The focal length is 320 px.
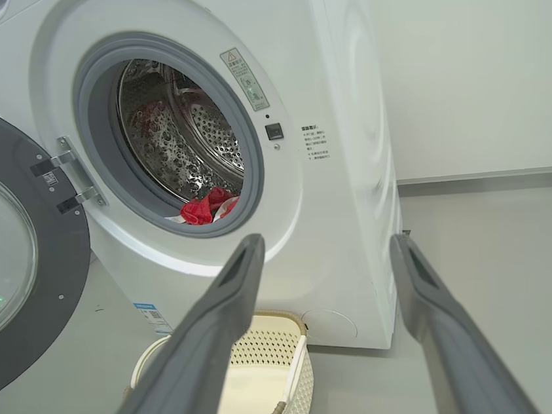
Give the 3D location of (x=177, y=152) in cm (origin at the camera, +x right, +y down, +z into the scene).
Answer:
(-19.5, -10.6, 67.5)

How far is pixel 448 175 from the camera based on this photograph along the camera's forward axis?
96.9 centimetres

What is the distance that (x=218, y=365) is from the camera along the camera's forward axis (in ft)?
0.232

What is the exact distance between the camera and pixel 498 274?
2.178ft

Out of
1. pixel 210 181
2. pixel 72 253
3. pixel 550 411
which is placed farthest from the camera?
pixel 210 181

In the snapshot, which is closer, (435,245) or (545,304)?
(545,304)

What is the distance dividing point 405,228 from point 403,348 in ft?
1.432

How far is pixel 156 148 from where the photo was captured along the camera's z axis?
658mm

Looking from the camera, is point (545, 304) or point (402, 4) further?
point (402, 4)

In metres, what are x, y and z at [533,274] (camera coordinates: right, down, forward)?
(0.565, 0.145, 0.631)

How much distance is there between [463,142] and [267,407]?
2.857 ft

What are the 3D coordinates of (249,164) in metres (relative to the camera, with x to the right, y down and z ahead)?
(-0.038, -0.060, 0.474)

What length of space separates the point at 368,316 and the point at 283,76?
0.400m

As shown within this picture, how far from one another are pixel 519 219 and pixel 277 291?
0.715 metres

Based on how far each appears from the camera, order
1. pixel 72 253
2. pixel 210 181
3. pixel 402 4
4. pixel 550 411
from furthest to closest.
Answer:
pixel 402 4 > pixel 210 181 > pixel 72 253 > pixel 550 411

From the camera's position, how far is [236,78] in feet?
1.401

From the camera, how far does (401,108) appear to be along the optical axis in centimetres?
93.2

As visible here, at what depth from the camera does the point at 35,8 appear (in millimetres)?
462

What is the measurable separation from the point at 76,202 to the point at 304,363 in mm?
479

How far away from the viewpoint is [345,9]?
1.573ft

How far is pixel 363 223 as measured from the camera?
1.492 ft

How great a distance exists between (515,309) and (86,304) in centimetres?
123.2
